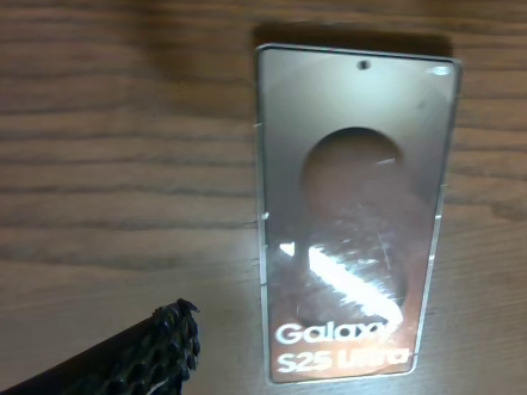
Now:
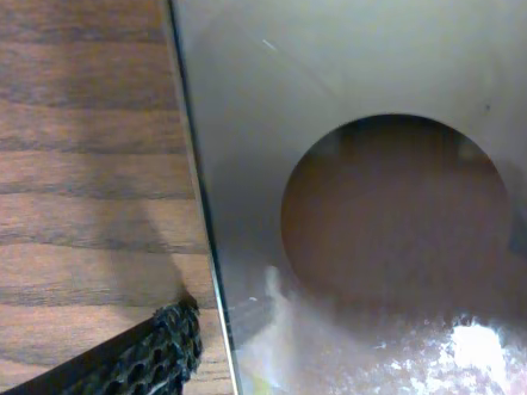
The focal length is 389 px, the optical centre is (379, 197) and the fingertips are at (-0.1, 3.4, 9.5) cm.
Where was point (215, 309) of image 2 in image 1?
[255, 229]
